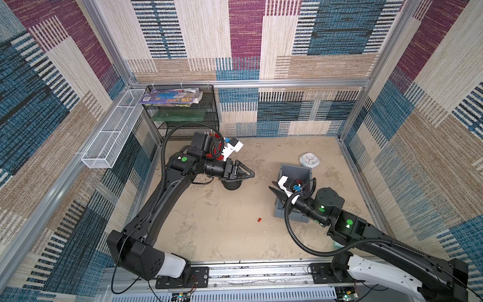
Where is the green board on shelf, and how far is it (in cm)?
(167, 115), 100.0 cm
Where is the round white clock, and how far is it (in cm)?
(311, 160), 108.6 cm
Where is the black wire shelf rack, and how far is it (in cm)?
(170, 111), 105.0 cm
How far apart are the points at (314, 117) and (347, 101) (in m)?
0.19
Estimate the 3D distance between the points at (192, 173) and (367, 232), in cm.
48.9
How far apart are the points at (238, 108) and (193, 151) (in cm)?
61.0
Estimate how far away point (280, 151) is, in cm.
116.8
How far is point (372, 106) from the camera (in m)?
0.98
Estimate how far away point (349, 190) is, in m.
0.99
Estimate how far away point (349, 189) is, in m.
1.00
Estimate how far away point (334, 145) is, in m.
1.21
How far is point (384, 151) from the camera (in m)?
0.91
